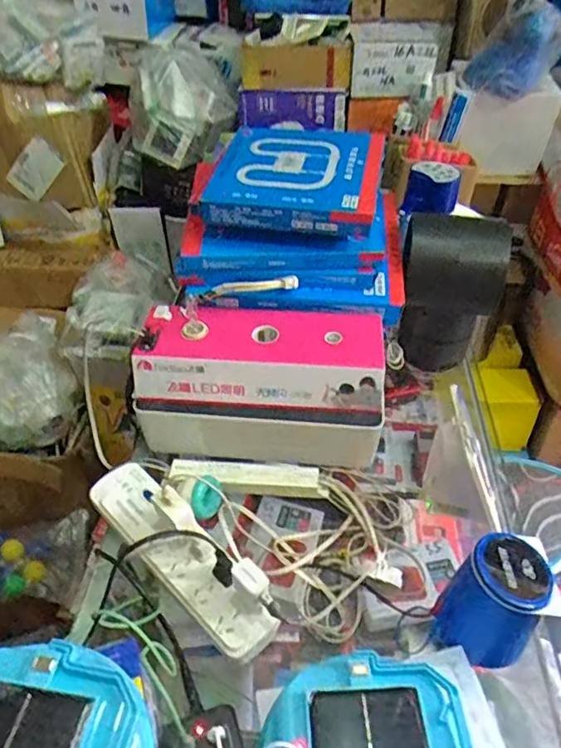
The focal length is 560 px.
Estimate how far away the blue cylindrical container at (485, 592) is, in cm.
53.5
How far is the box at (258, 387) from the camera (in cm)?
72.3
